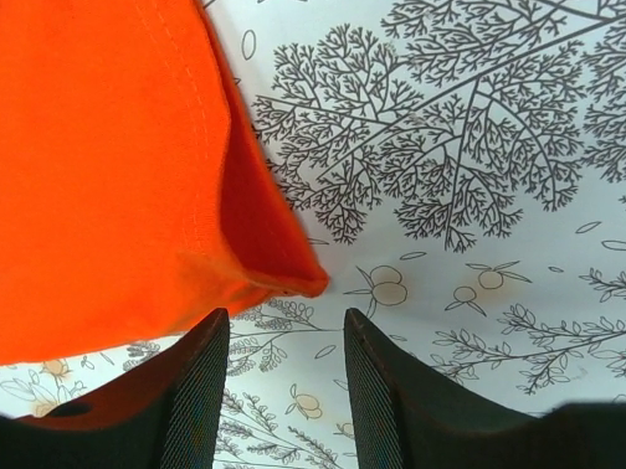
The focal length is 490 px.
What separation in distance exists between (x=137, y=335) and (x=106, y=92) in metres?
0.101

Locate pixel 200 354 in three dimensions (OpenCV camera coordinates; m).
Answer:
(-0.024, 0.026, 0.102)

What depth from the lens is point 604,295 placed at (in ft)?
0.442

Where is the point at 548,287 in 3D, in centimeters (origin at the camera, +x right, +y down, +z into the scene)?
(6.6, 1.5, 13.8)

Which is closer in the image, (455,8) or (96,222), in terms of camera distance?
(455,8)

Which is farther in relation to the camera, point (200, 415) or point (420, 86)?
point (420, 86)

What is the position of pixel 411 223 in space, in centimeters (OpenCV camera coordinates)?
(2.8, -0.3, 14.1)

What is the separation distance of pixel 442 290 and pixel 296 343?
0.058 metres

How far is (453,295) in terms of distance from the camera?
0.148m

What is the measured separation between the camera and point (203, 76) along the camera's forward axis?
0.443 feet

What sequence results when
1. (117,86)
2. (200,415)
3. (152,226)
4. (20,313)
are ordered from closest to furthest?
(200,415) → (117,86) → (152,226) → (20,313)

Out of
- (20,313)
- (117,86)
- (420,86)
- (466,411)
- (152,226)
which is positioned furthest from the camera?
(20,313)

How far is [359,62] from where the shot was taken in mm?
124

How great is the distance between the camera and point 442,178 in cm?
13.2

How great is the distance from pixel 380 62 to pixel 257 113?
1.45 inches

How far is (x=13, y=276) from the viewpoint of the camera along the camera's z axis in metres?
0.202

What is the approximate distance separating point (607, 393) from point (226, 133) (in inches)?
5.42

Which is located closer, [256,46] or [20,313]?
[256,46]

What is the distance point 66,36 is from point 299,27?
7.1 cm

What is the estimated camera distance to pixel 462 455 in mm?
46

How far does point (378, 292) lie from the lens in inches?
6.14

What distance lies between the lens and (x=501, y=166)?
12.6 cm

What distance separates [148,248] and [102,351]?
74 millimetres
